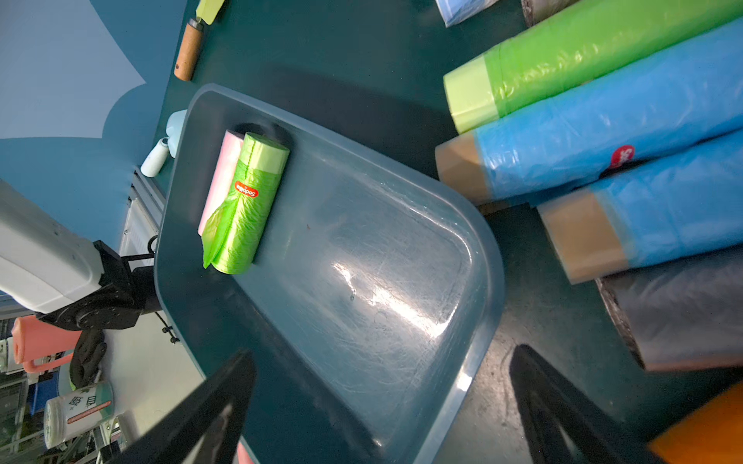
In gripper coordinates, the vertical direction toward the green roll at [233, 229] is down.
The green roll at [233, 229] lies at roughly 11.1 inches from the camera.
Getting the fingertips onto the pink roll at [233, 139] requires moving 6.4 inches to the left, 1.3 inches up and 9.5 inches forward.
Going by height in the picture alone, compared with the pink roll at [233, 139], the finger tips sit lower.
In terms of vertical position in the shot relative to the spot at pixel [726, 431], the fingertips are further up.
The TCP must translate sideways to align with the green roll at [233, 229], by 6.1 inches to the left.
